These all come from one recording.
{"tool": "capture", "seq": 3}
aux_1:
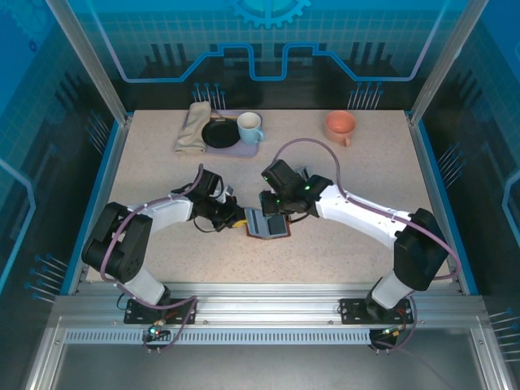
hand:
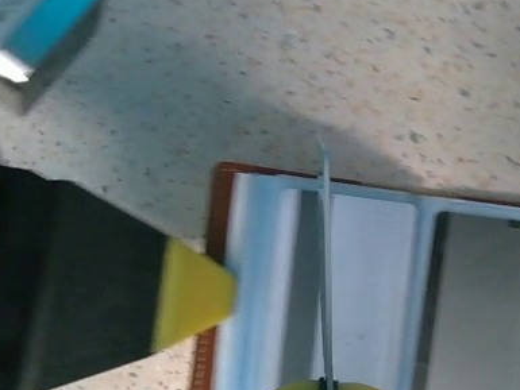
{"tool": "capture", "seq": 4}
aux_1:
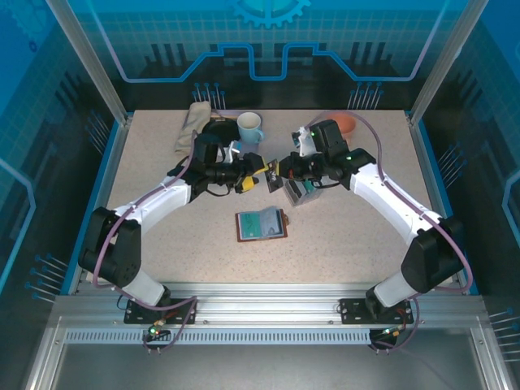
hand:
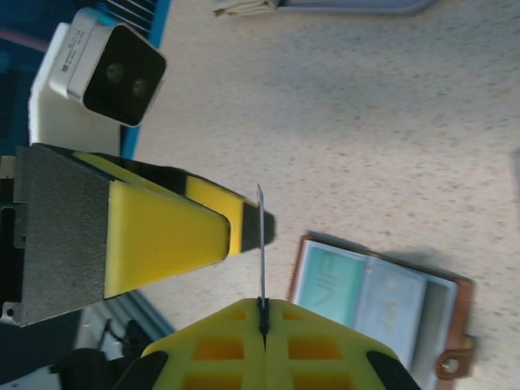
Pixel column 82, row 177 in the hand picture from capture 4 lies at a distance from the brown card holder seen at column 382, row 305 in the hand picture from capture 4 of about 25 cm.
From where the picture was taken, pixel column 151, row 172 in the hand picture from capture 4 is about 19 cm away.
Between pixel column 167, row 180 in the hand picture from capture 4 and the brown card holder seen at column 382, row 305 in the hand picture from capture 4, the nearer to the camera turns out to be pixel column 167, row 180 in the hand picture from capture 4.
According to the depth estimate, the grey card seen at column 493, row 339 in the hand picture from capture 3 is 19 cm from the camera.
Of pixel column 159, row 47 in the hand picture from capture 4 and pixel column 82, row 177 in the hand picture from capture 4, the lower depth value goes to pixel column 82, row 177 in the hand picture from capture 4.
